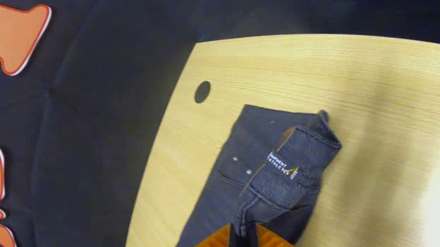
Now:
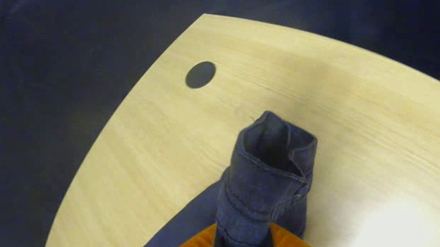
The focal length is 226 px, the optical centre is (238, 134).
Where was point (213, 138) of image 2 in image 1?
[217, 133]
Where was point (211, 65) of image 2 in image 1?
[207, 83]
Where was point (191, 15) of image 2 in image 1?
[188, 48]
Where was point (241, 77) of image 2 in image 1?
[226, 87]
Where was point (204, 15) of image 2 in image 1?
[196, 44]
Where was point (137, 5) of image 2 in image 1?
[141, 56]
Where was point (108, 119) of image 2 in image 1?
[153, 141]
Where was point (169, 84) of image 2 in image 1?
[185, 104]
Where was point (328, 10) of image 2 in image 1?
[295, 4]
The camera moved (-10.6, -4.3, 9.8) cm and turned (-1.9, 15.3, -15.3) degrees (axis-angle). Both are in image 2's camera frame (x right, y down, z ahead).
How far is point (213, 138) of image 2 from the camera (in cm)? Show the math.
Match in image 1: (217, 133)
Lens distortion: small
Without the rotation = (217, 133) rotated by (1.9, -15.3, 15.3) degrees = (156, 111)
Disparity in x = 156 - 213 = -57 px
Pixels from centre = 156 - 238 = -82 px
Depth = (focal length * move right - pixels from centre * move ahead) / disparity = (226 * (-10.6) - (-82) * 9.8) / (-57) = (-2395.6 - (-803.6)) / (-57) = -1592 / (-57) = 27.9 cm
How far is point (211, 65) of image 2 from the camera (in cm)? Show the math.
Match in image 1: (207, 83)
Lens distortion: too large to triangulate
Estimated depth ~ 33.8 cm
